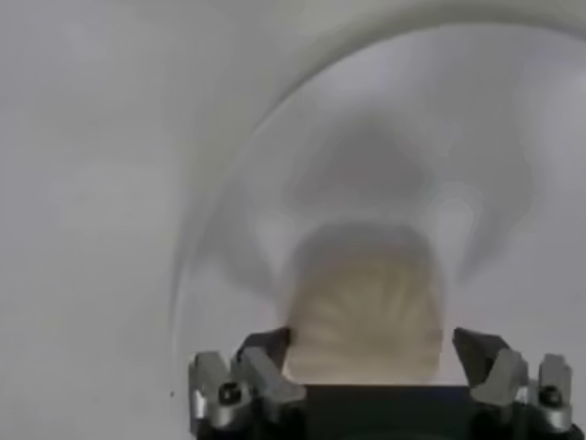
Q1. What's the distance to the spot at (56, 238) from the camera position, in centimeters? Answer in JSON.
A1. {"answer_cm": 26.6}

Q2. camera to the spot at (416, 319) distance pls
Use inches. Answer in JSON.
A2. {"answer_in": 10.3}

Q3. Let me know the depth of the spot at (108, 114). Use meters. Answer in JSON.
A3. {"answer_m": 0.264}

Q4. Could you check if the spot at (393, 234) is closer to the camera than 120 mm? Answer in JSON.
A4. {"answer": false}

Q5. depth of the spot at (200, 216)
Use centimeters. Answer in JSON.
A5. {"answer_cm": 26.3}

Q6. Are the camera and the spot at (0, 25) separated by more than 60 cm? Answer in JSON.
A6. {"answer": false}

